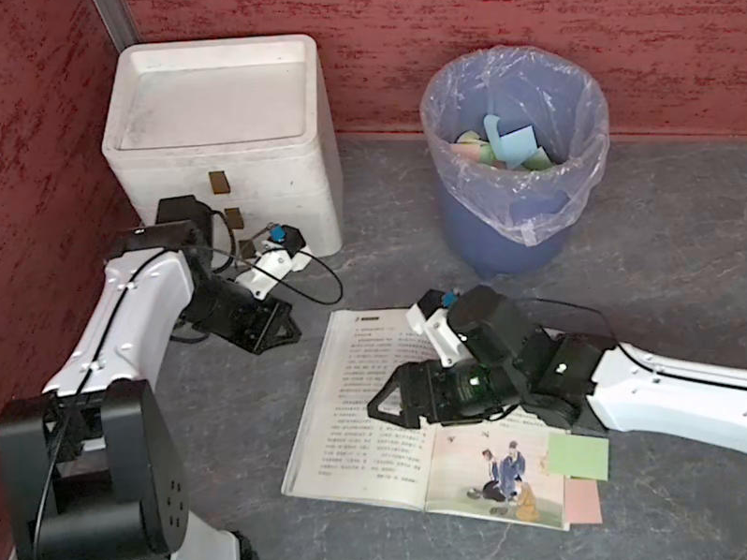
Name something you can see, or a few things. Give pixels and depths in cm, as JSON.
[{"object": "clear plastic bin liner", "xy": [549, 99], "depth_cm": 99.2}]
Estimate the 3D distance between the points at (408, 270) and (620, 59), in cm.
49.3
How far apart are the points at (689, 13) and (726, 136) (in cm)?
29.5
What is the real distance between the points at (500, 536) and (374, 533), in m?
0.15
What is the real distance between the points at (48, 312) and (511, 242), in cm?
62.5
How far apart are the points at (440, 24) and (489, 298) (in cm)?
57.2
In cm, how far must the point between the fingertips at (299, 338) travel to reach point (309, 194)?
20.4
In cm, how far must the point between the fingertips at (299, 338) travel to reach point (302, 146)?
24.6
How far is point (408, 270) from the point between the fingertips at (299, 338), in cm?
24.9
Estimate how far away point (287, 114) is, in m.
0.93
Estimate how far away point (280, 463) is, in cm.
86.5
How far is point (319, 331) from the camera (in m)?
0.99
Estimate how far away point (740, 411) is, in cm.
50.0
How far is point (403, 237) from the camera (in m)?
1.09
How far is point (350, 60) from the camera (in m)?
1.14
